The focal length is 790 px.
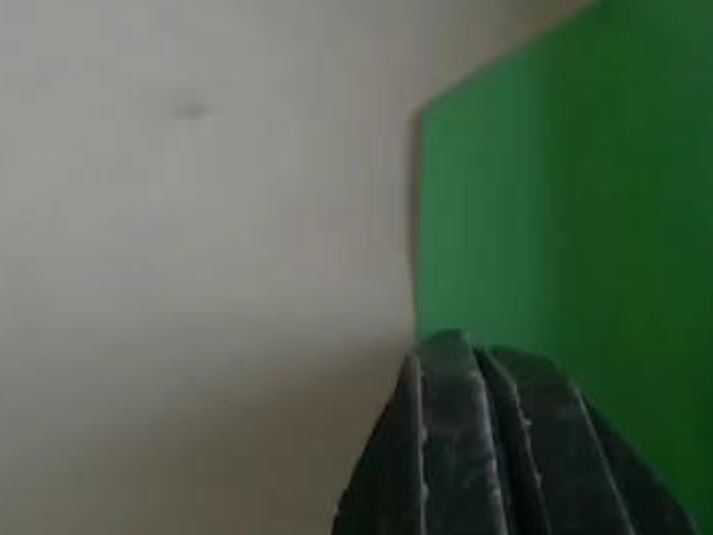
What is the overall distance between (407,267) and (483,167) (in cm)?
2.1

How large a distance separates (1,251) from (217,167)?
3.0cm

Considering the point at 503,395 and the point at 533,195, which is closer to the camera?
the point at 503,395

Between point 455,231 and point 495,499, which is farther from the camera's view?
point 455,231

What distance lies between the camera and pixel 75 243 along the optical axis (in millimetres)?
105

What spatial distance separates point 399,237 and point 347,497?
2.11 inches

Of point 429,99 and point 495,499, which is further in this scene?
point 429,99

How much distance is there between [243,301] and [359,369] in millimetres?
18

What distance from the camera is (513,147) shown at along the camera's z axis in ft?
0.395

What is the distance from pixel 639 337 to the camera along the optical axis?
0.102 m

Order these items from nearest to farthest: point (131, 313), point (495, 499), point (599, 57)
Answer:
point (495, 499) → point (131, 313) → point (599, 57)

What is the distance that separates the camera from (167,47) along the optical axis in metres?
0.123

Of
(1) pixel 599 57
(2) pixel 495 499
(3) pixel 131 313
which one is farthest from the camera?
(1) pixel 599 57

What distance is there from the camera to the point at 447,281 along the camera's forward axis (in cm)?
11.1

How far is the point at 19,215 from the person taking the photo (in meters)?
0.106

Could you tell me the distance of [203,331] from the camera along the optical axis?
102 mm

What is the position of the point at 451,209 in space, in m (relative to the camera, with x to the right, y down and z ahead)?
(0.014, -0.009, 0.116)

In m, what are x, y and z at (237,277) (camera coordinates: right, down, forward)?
(-0.016, 0.001, 0.106)

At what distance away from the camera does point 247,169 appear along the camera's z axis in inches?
4.51

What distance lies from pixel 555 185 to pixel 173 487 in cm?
6.8

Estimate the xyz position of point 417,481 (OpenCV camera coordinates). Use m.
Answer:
(0.005, 0.018, 0.064)

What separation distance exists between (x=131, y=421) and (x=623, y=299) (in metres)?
0.066

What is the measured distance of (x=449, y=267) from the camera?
0.366ft
